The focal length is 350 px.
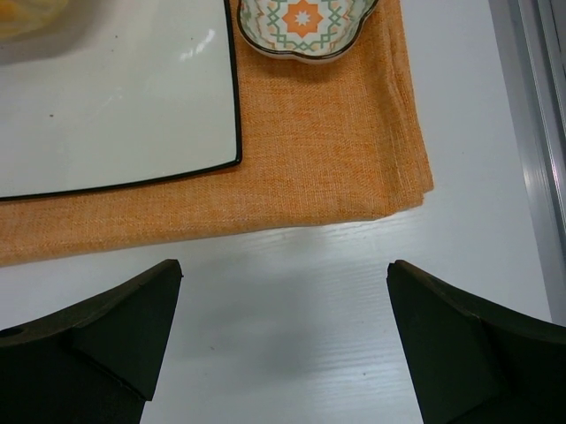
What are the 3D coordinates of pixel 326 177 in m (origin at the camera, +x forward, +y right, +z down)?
(0.245, 0.026, -0.028)

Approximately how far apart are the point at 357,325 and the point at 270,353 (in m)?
0.069

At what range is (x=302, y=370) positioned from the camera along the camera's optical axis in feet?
0.850

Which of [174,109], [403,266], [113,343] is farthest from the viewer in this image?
[174,109]

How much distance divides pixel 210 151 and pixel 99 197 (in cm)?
9.2

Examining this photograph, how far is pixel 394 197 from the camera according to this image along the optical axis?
241 millimetres

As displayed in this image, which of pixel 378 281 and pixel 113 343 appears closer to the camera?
pixel 113 343

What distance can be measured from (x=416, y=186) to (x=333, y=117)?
8.0 centimetres

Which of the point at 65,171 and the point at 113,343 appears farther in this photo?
the point at 65,171

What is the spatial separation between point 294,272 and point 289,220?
44mm

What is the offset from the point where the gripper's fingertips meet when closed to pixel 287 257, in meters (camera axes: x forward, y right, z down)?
(0.115, 0.002, 0.010)

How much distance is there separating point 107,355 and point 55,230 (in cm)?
20.2

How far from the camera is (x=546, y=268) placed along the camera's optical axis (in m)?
0.268

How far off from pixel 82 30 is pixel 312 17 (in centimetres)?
17.6

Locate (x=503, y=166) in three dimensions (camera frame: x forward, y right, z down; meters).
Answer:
(0.264, 0.164, -0.038)

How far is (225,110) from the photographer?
0.243 metres

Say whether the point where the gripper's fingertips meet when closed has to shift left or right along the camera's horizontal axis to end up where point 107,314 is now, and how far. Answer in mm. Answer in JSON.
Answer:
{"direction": "left", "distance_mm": 44}

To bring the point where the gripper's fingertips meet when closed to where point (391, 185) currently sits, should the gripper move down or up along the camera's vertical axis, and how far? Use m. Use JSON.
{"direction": "up", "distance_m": 0.043}

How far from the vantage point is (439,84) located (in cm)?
26.9

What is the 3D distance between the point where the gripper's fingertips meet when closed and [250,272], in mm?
120

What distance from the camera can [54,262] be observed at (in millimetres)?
269

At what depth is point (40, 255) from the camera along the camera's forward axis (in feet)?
0.827

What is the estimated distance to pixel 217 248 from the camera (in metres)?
0.266

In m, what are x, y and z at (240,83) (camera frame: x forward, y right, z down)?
(0.261, -0.036, -0.100)

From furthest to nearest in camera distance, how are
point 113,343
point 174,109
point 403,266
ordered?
point 174,109 → point 403,266 → point 113,343

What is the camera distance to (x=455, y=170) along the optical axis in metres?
0.265

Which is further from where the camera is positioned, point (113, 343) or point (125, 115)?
point (125, 115)
